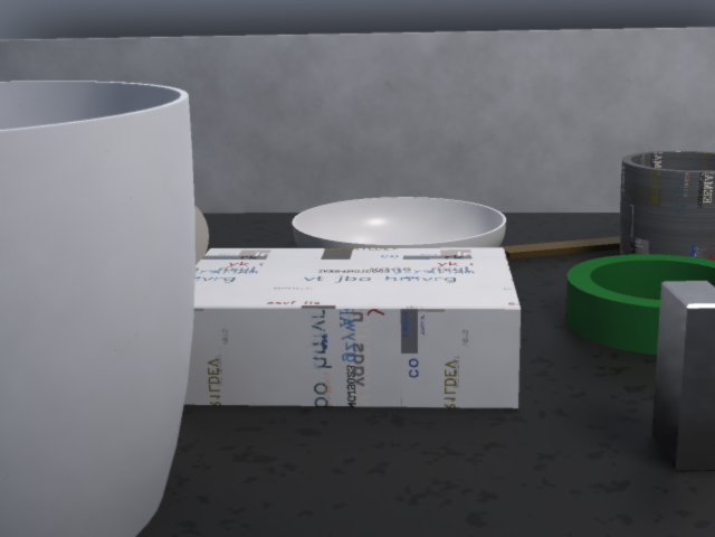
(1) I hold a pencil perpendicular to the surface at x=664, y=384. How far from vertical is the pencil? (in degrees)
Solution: 90
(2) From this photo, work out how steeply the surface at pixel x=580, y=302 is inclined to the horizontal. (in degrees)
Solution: 90
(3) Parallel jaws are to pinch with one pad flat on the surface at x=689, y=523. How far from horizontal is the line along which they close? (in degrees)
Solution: 90
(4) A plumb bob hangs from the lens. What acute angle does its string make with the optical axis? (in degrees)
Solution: 74
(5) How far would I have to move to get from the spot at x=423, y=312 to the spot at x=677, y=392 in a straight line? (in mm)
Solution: 106
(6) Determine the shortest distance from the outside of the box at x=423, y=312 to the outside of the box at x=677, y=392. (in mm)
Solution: 56
